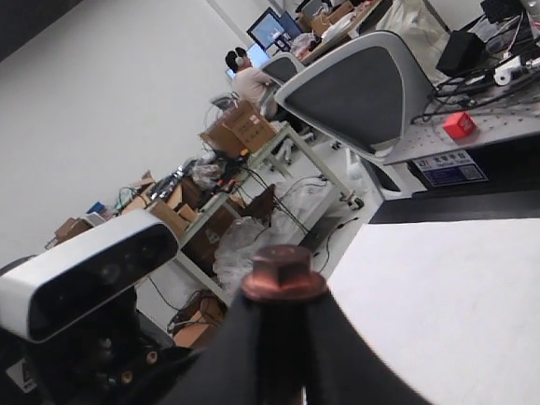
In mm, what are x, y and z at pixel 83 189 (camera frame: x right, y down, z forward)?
(-1400, -97, 3491)

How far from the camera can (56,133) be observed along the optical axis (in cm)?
343.0

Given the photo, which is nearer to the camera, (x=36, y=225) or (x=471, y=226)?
(x=471, y=226)

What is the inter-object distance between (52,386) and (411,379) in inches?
15.45

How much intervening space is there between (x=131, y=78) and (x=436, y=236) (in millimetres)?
3379

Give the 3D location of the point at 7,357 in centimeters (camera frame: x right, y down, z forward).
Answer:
(-12.2, 7.2, 22.2)

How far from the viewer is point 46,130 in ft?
11.170

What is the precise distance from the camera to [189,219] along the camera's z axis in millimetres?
2279

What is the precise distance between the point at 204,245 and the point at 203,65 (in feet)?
5.682

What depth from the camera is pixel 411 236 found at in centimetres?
68.0

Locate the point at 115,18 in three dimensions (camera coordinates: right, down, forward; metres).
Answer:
(-1.197, -1.426, 3.538)

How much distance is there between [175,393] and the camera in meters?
0.076

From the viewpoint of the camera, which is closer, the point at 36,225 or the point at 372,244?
the point at 372,244

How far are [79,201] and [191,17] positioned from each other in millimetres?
1712

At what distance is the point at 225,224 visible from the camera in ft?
9.224

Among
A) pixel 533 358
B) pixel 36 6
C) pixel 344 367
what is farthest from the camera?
pixel 36 6

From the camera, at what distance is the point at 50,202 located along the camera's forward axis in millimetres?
3431

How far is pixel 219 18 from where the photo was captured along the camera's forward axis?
12.527 ft

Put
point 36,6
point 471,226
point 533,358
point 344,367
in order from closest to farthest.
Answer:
point 344,367 < point 533,358 < point 471,226 < point 36,6

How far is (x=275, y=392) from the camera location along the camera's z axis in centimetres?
10.5

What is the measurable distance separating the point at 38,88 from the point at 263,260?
148.74 inches

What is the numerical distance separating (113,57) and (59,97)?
503 mm
